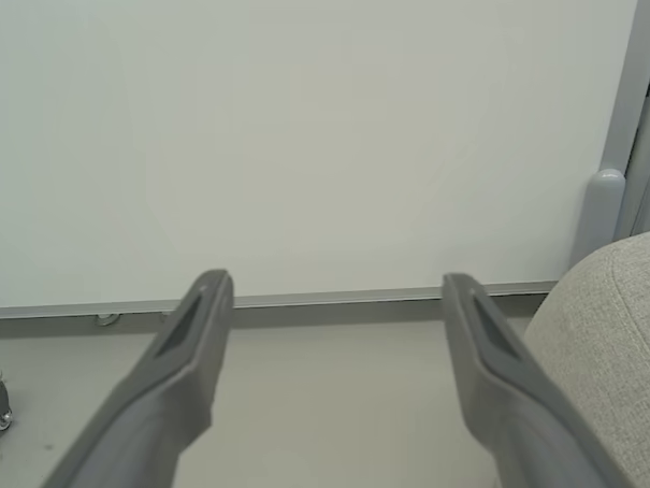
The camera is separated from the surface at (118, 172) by 593 mm.
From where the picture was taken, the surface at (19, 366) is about 742 mm away.
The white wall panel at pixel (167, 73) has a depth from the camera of 525 mm.
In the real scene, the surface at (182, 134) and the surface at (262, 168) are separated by 93 mm, point to point.
